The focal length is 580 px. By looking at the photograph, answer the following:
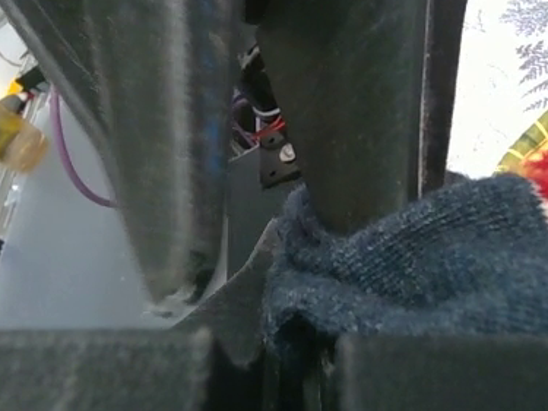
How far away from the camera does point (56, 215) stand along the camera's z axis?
28.55 inches

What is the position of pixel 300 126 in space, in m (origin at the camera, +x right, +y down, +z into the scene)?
(0.005, -0.014, 0.102)

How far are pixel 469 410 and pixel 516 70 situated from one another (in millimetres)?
425

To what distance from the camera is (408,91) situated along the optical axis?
0.248 ft

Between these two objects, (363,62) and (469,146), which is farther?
(469,146)

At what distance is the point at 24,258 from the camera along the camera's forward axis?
28.38 inches

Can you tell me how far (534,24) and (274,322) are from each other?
42.4cm

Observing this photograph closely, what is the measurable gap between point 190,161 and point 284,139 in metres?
0.47

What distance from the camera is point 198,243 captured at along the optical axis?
6.3 cm

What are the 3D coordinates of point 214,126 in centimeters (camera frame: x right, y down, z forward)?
(-0.7, -0.9, 6.3)

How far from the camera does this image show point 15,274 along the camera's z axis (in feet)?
2.34

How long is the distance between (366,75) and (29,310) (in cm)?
64.4

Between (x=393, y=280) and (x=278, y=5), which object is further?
(x=278, y=5)

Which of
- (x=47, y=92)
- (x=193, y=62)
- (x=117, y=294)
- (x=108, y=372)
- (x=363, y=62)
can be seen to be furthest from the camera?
(x=47, y=92)

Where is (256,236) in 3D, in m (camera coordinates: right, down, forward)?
(-0.014, 0.025, 0.487)

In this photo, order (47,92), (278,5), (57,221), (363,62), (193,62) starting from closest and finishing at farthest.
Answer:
(193,62) < (363,62) < (278,5) < (57,221) < (47,92)

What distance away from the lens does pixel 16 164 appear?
2.817ft

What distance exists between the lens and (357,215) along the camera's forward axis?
8.5cm

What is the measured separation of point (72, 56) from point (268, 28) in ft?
0.14

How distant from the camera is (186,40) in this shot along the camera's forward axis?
0.06 metres

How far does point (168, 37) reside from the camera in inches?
2.59

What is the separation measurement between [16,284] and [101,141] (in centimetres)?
67.8

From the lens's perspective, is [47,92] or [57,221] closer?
[57,221]
